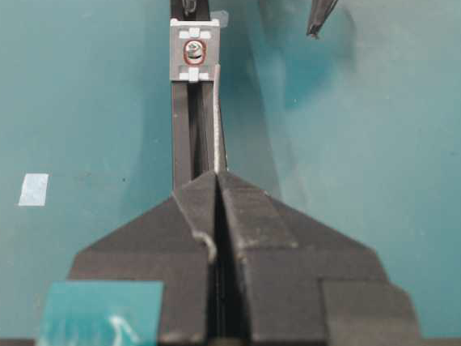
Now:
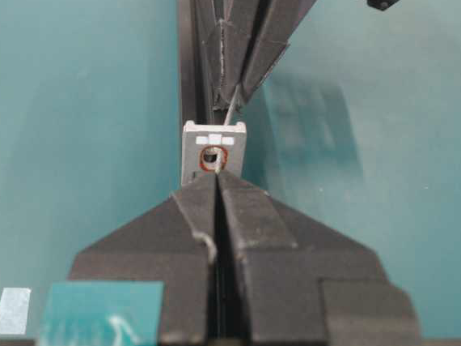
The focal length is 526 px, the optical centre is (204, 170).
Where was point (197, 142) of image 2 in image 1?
[180, 36]
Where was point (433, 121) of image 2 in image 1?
[398, 51]
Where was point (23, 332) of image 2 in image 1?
[42, 204]
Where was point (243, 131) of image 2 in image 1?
[217, 25]
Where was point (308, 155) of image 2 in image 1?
[286, 77]
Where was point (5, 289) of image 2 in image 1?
[27, 174]
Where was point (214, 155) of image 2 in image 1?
[195, 49]
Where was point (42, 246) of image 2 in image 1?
[57, 144]
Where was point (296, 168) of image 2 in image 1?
[274, 87]
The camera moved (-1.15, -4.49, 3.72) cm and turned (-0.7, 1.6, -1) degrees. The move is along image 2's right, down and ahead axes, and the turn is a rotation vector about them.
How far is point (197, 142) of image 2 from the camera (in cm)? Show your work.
In image 1: (180, 36)
Lens distortion: small
Corrected for the turn = (180, 36) rotated by (0.7, -1.6, 1) degrees = (168, 28)
Shift in y = 28 - 142 = -114 px
Pixels from centre = 28 - 170 = -142 px
Depth = (focal length * move down - pixels from centre * move ahead) / shift = (526 * (-4.49) - (-142) * 3.72) / (-114) = (-2361.74 - (-528.24)) / (-114) = -1833.5 / (-114) = 16.1 cm
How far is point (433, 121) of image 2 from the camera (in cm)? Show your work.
In image 1: (398, 51)
Lens distortion: small
Corrected for the turn = (398, 51) rotated by (0.7, -1.6, 1) degrees = (384, 49)
Shift in y = 49 - 121 = -72 px
Pixels from centre = 49 - 170 = -121 px
Depth = (focal length * move down - pixels from centre * move ahead) / shift = (526 * (-4.49) - (-121) * 3.72) / (-72) = (-2361.74 - (-450.12)) / (-72) = -1911.62 / (-72) = 26.6 cm
